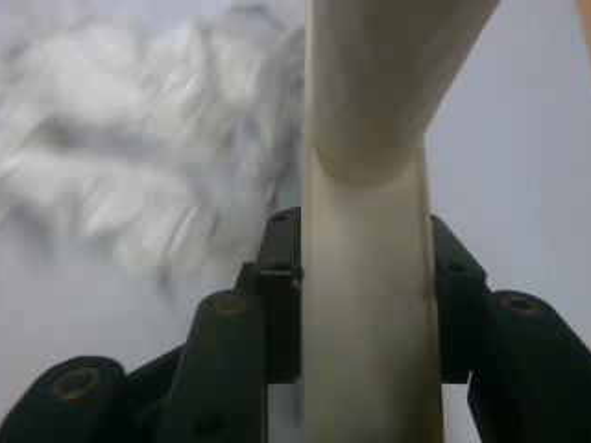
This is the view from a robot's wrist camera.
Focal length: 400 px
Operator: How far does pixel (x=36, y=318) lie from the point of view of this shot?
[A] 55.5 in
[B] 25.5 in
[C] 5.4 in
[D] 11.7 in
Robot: [C] 5.4 in
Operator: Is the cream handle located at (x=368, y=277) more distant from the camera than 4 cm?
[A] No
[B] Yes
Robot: [B] Yes
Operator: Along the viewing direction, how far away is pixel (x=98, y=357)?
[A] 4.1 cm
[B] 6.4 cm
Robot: [B] 6.4 cm
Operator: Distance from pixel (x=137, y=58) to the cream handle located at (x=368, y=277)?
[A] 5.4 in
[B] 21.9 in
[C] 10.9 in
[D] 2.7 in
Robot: [A] 5.4 in
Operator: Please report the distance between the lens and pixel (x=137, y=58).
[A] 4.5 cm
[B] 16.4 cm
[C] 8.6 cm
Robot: [B] 16.4 cm
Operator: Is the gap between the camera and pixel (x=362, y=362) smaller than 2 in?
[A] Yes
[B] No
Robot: [B] No
